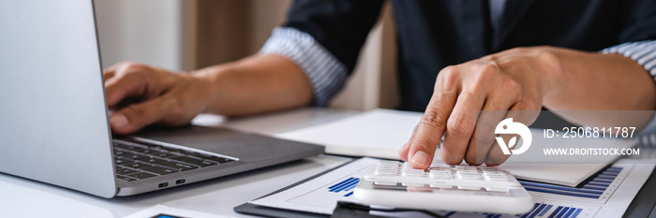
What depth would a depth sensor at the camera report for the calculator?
60.2 cm
